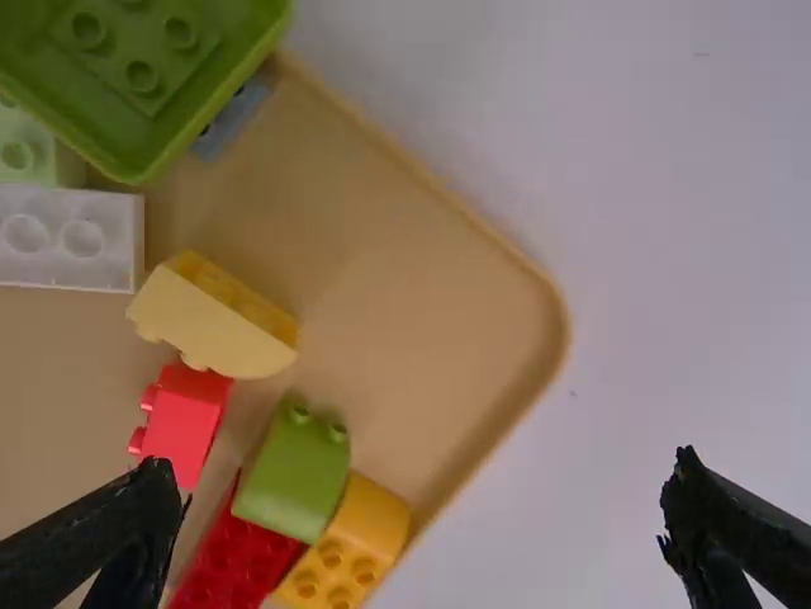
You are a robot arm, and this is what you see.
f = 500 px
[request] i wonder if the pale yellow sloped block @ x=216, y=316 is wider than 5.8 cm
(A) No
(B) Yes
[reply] A
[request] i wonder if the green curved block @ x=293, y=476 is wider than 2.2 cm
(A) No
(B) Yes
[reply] B
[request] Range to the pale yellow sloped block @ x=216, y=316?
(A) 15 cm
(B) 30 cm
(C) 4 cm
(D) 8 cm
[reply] A
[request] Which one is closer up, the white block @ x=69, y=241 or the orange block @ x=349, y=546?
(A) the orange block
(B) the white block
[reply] B
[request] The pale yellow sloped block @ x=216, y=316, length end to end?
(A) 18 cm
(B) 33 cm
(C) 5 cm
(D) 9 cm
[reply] C
